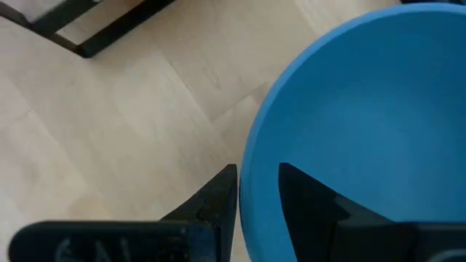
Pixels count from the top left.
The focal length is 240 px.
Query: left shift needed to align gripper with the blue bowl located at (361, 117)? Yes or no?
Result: no
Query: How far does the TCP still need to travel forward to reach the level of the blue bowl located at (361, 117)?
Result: Roughly 4.3cm.
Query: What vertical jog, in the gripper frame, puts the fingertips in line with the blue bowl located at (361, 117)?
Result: Nudge it 1.4cm up.
